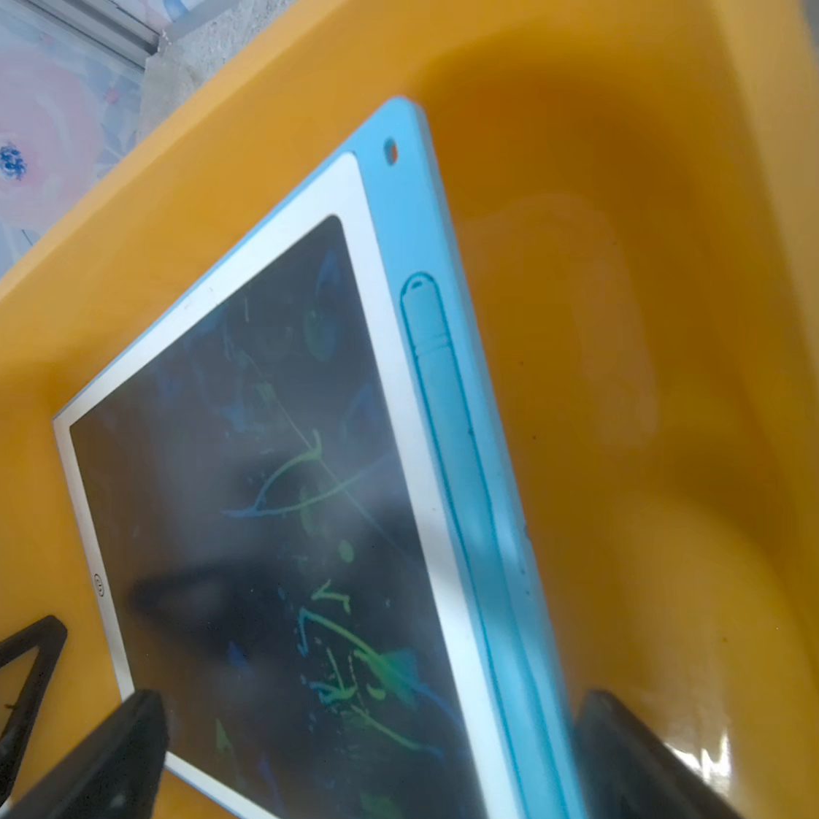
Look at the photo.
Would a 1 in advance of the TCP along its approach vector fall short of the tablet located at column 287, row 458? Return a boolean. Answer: True
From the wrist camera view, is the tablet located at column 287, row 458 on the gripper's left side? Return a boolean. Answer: True
